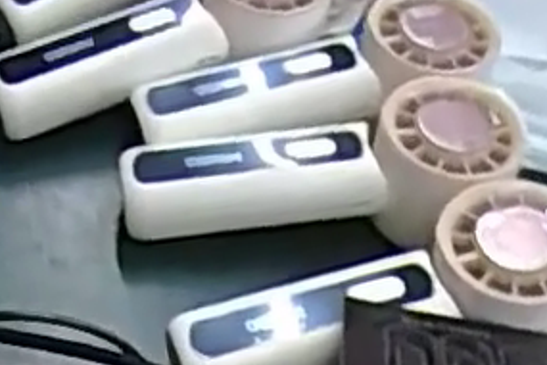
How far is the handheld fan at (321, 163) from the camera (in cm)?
48.2
